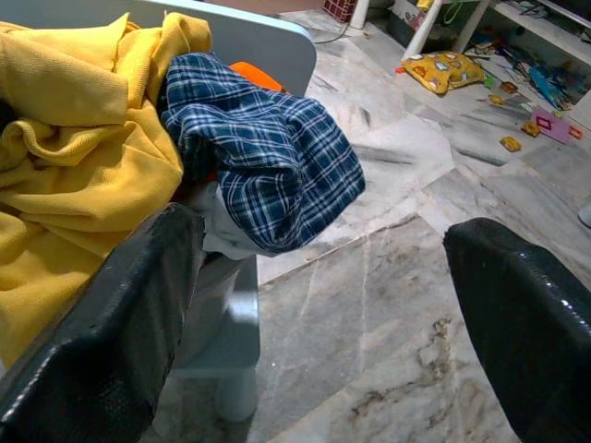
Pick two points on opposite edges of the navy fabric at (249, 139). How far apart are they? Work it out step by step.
Physical span ≈ 16.7 cm
Edge pixels: (170, 67), (335, 217)
Apparent span = sqrt((335 - 170)^2 + (217 - 67)^2) = 223 px
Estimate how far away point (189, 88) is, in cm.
27.1
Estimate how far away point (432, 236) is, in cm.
110.1
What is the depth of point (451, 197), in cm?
121.2
